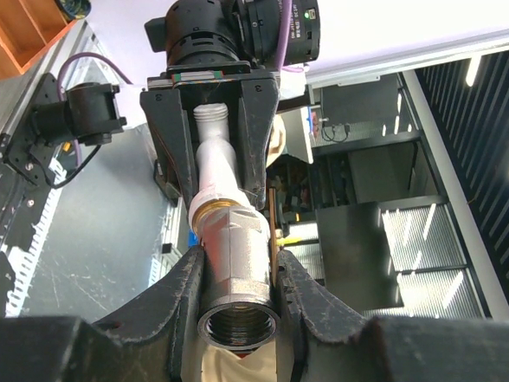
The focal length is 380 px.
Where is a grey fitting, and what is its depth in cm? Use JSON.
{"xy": [239, 318], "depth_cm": 12.3}
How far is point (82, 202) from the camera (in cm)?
68.3
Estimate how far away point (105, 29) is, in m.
0.788
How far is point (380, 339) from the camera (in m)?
0.036
